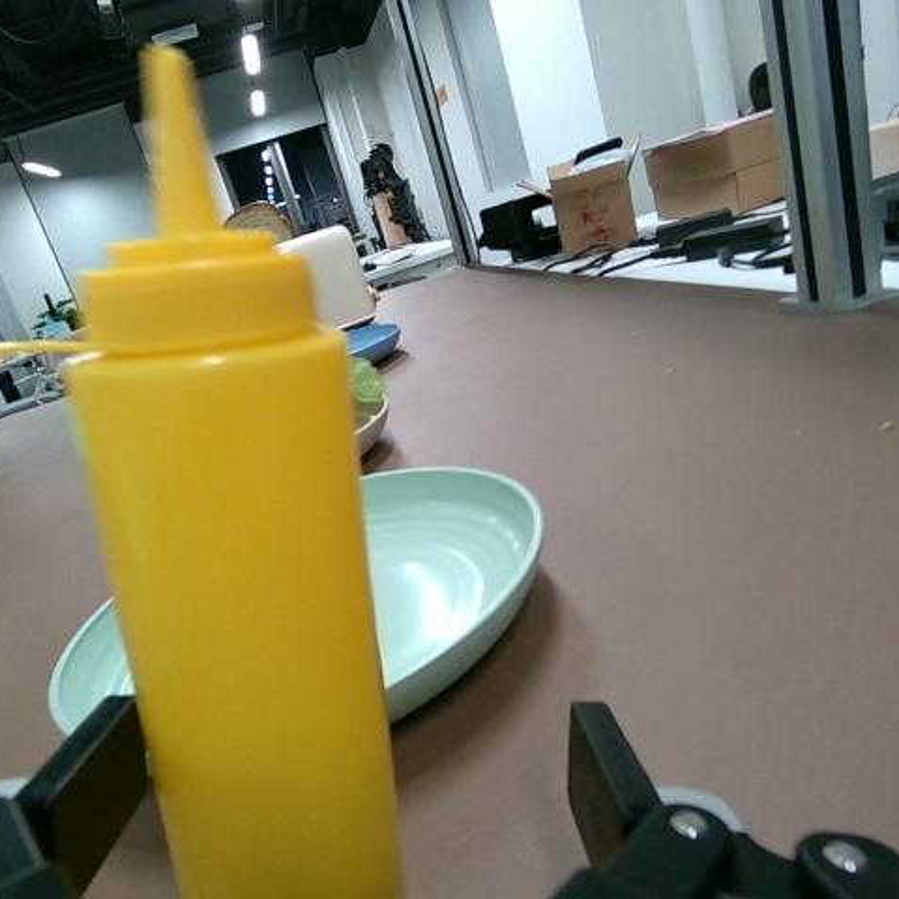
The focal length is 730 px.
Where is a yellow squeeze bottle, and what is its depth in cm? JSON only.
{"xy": [212, 401], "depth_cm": 9.4}
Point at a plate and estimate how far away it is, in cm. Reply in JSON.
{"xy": [454, 534], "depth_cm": 32.9}
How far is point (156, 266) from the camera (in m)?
0.094
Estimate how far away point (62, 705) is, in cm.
24.8
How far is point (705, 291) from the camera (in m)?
0.693
